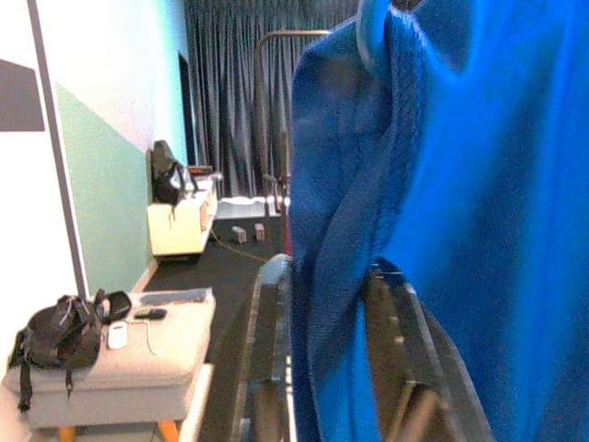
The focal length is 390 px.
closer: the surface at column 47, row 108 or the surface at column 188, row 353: the surface at column 188, row 353
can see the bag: yes
